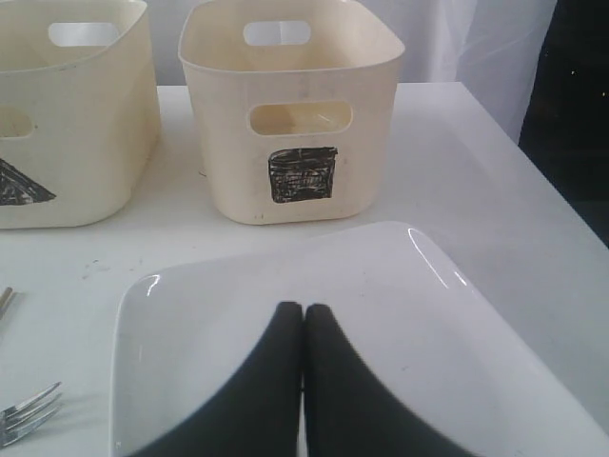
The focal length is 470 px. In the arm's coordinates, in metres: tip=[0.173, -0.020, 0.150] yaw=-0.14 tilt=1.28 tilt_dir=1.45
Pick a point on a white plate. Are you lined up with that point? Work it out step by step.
White plate: at (381, 276)
Where the gripper would land if lowered vertically: below the image
Error right in the image ≈ 0.054 m
Error up in the image ≈ 0.187 m
Image right, in the arm's axes = (cos(yaw), sin(yaw)) = (cos(-0.14), sin(-0.14)) = (0.990, -0.140)
Image up, in the arm's axes = (-sin(yaw), cos(yaw)) = (0.140, 0.990)
Move = error right × image right + error up × image up = 0.054 × (0.990, -0.140) + 0.187 × (0.140, 0.990) = (0.080, 0.178) m
New position = tip + move = (0.173, -0.020) + (0.080, 0.178) = (0.253, 0.158) m
Length of the move = √(0.080² + 0.178²) = 0.195 m
Lined up (within 0.02 m)? 0.195 ≥ 0.02, so no
